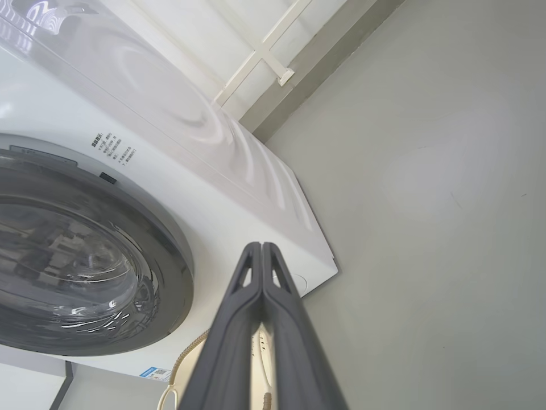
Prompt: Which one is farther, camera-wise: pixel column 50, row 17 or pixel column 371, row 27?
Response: pixel column 371, row 27

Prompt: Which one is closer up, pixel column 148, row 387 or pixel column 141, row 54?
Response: pixel column 141, row 54

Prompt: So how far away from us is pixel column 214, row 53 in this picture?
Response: approx. 984 millimeters

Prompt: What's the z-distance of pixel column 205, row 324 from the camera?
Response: approx. 571 millimeters

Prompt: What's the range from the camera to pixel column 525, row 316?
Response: approx. 336 millimeters

